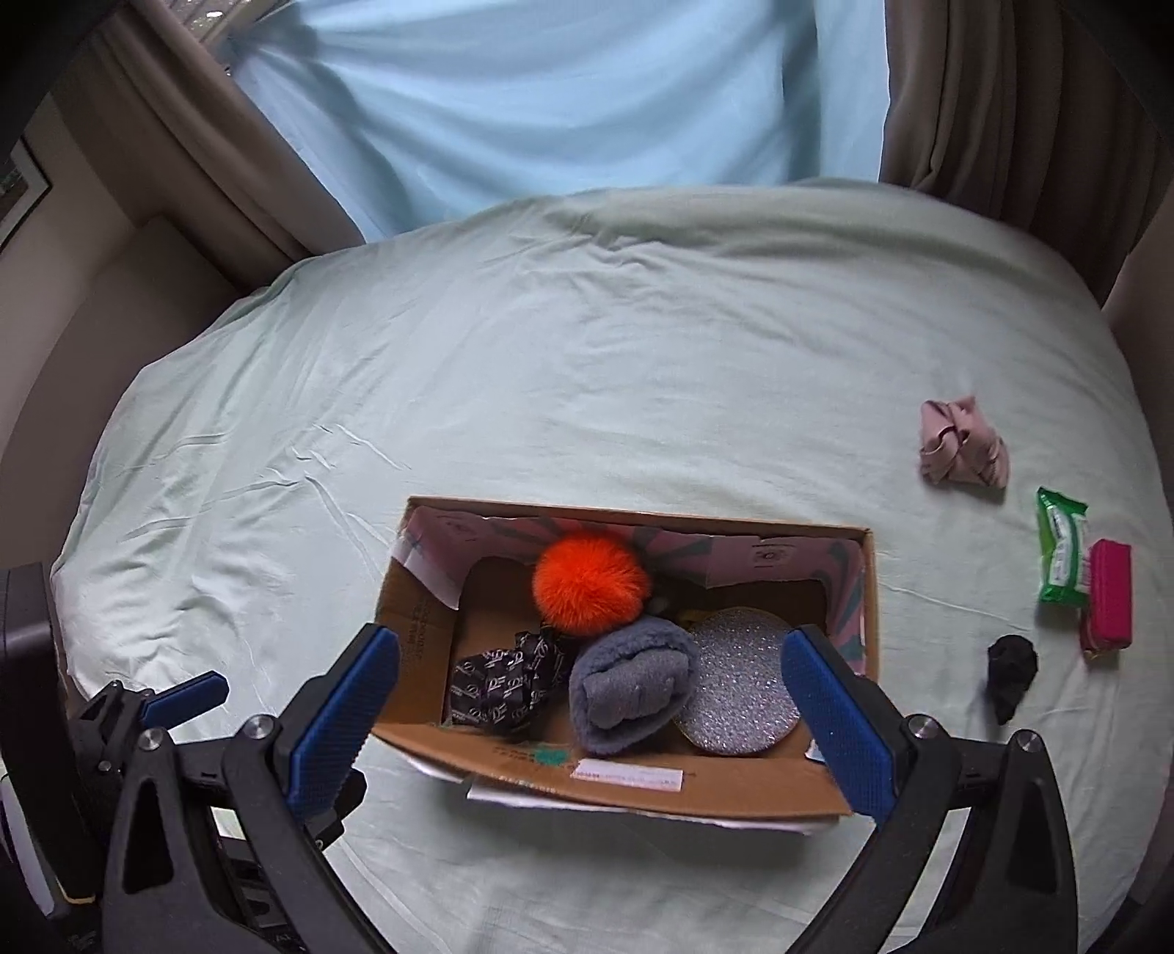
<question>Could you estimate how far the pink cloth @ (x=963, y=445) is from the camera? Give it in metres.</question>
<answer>0.279 metres</answer>
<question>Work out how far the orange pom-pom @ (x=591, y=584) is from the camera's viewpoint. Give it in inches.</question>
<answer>10.5 inches</answer>
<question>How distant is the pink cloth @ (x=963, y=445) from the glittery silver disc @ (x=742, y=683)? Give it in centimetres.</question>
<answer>27.4 centimetres</answer>
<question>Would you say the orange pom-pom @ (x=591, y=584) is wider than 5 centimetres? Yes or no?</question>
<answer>yes</answer>
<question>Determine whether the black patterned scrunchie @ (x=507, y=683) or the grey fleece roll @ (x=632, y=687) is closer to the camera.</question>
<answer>the grey fleece roll</answer>
